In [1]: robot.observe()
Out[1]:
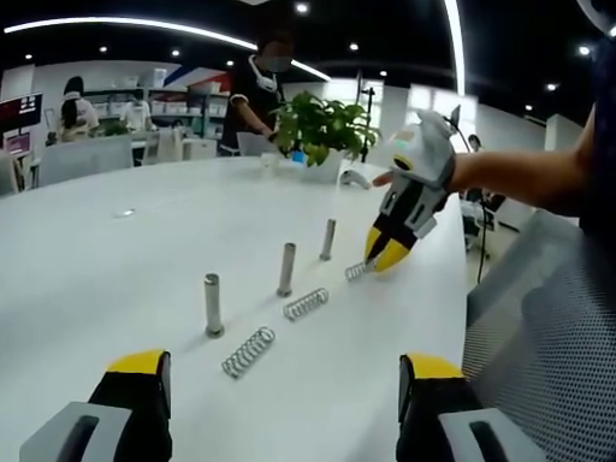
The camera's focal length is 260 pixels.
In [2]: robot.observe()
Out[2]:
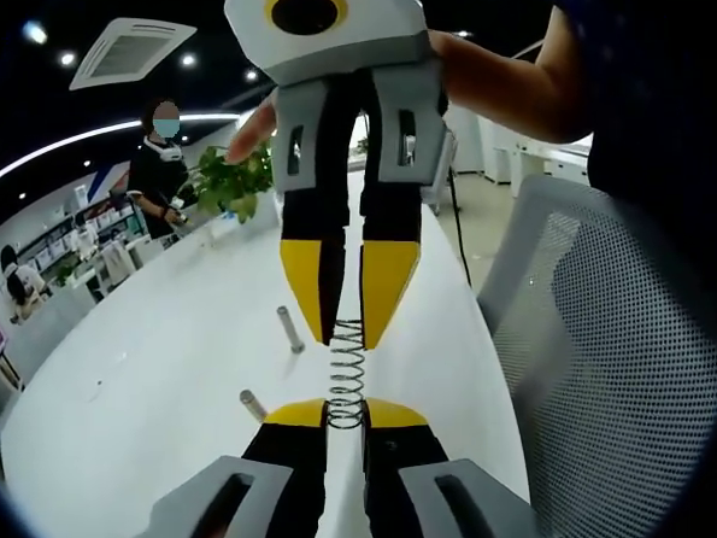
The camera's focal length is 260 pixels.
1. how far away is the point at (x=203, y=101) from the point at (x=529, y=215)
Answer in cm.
524.2cm
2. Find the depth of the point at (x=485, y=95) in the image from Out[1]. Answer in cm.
349.2cm
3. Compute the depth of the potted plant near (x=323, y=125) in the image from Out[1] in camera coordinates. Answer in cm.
78.1cm
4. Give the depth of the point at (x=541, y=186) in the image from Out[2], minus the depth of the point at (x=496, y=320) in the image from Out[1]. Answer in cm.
-3.6cm
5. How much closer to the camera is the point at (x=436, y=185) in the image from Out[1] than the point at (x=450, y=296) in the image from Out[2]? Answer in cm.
4.2cm
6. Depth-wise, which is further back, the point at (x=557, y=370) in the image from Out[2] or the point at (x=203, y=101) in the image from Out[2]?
the point at (x=203, y=101) in the image from Out[2]
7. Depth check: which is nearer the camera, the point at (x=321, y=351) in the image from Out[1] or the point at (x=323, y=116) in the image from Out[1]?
the point at (x=321, y=351) in the image from Out[1]
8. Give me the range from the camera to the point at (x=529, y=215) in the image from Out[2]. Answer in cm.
22.3cm
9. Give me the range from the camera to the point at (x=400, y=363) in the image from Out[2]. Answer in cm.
23.3cm
